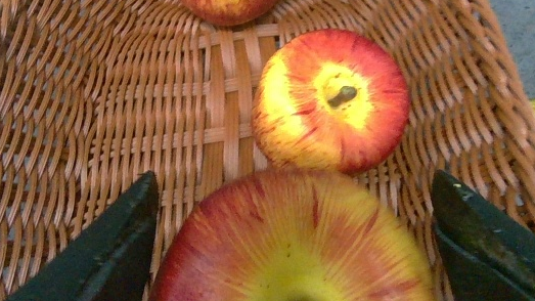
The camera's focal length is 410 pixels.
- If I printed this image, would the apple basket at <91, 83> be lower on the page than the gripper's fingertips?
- No.
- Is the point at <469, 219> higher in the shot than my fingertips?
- No.
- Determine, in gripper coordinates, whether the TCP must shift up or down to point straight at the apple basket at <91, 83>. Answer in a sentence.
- For pointing at the apple basket at <91, 83>, the required vertical shift in the gripper frame is down.
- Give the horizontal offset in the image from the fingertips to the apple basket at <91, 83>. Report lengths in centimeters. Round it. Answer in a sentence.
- For the fingers to line up with the apple basket at <91, 83>, the hand should shift 10 centimeters to the left.
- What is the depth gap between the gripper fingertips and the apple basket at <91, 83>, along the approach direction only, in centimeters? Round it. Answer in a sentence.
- Along where the gripper points, the separation between its tips and the apple basket at <91, 83> is 12 centimeters.
